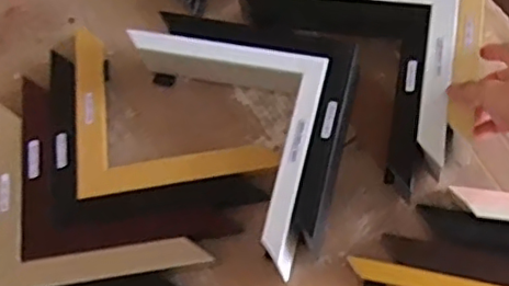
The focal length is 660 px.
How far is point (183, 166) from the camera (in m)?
0.659
